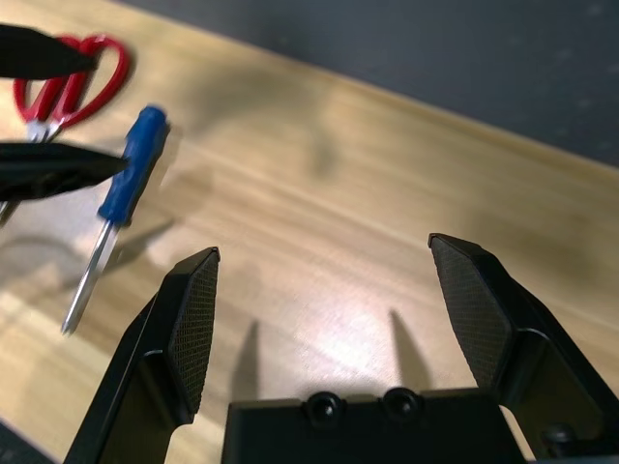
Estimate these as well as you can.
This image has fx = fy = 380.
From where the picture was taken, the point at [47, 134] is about 0.27 metres away.
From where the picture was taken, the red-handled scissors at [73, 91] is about 0.28 metres away.
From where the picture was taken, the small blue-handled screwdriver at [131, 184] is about 0.25 metres away.
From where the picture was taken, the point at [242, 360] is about 0.21 metres away.
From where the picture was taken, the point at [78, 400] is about 0.21 metres away.
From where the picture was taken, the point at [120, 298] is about 0.23 metres away.
